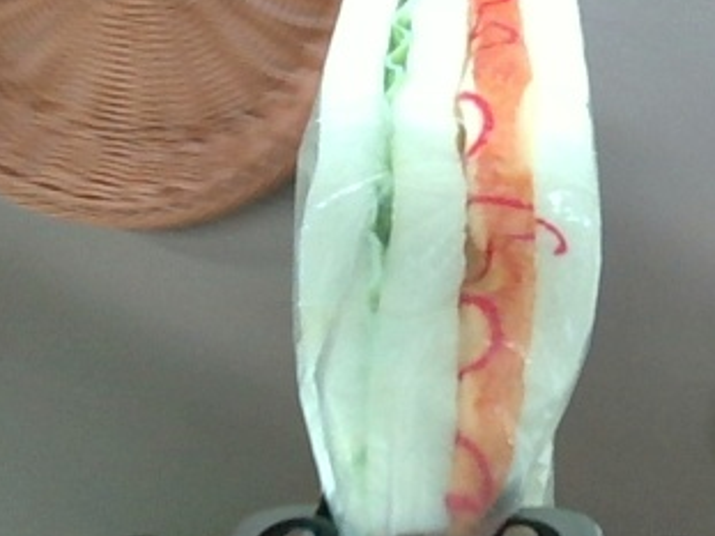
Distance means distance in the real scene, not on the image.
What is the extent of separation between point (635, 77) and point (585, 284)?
353 millimetres

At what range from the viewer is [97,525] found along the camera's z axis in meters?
0.61

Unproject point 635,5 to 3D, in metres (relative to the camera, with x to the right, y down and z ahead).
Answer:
(0.147, -0.139, 0.447)

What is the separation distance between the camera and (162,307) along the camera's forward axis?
0.56 metres

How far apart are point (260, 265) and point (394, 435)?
1.337ft

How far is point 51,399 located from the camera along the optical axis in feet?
1.94

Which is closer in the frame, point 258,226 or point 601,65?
point 601,65

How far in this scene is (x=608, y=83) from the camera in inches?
18.20

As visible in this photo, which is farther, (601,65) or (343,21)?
(601,65)

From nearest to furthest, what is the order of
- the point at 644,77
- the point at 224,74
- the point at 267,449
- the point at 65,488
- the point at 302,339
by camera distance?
the point at 302,339, the point at 644,77, the point at 224,74, the point at 267,449, the point at 65,488

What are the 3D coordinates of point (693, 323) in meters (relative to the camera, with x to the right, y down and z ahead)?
(0.190, 0.032, 0.488)

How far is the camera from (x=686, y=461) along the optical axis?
51.1cm

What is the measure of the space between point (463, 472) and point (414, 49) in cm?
8.0

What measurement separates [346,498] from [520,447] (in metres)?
0.03

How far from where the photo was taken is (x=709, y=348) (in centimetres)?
48.9

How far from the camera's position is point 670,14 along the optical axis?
44.4 cm

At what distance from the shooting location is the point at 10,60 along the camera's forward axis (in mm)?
522

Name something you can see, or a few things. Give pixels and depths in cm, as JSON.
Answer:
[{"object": "sandwich", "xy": [451, 284], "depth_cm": 13.7}]
